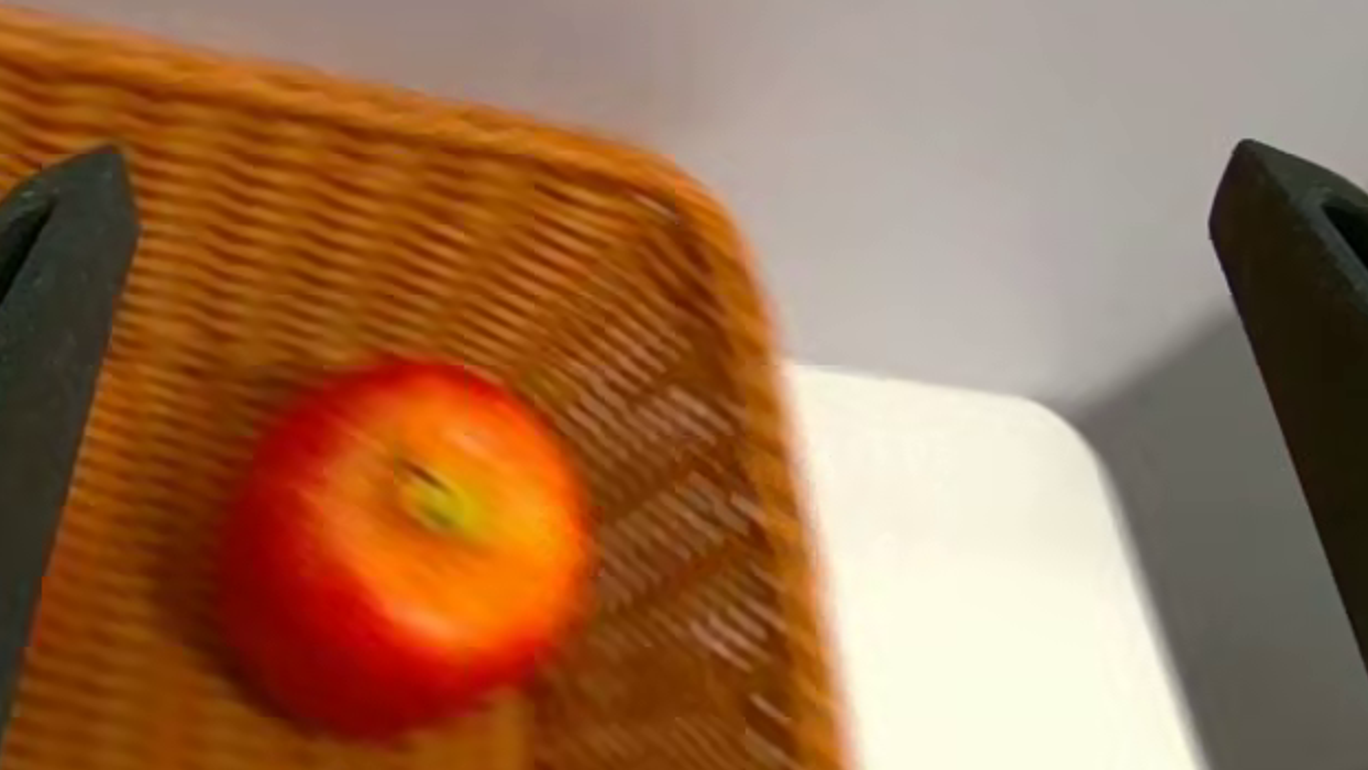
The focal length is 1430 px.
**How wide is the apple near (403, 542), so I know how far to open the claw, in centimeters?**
7.7 centimeters, roughly.

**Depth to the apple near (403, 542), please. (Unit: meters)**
Close to 0.281 meters.

